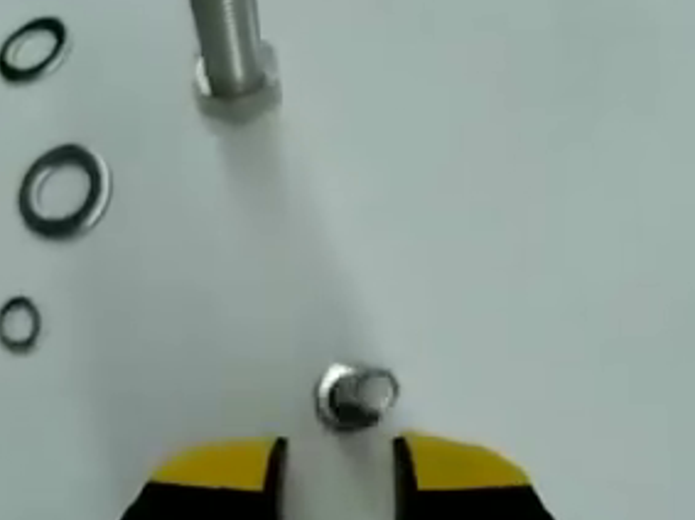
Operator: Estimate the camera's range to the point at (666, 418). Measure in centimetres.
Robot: 15.3 cm
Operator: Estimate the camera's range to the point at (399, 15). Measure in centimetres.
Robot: 19.2 cm
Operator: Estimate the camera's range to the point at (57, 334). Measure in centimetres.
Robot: 14.6 cm
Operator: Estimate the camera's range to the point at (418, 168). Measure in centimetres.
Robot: 17.2 cm
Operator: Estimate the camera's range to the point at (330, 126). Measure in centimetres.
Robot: 17.4 cm
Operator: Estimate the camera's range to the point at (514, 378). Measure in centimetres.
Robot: 15.4 cm
